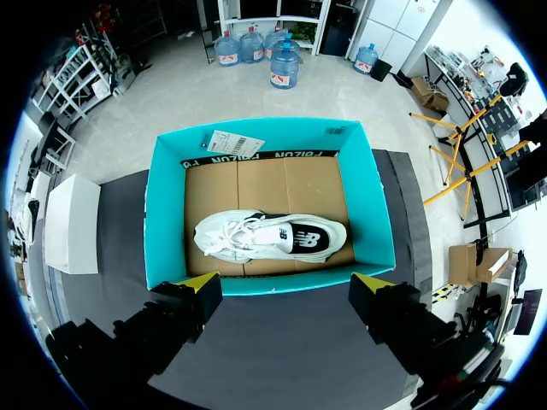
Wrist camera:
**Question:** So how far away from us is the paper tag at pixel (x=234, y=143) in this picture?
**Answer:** 34.0 cm

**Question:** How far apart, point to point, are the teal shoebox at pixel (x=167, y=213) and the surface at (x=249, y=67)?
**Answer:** 208.3 cm

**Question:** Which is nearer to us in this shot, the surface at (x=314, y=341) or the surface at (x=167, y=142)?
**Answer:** The surface at (x=167, y=142)

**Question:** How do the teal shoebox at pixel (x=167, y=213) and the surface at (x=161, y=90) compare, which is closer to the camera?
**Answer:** The teal shoebox at pixel (x=167, y=213)

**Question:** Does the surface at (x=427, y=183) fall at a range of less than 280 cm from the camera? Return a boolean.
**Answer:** True

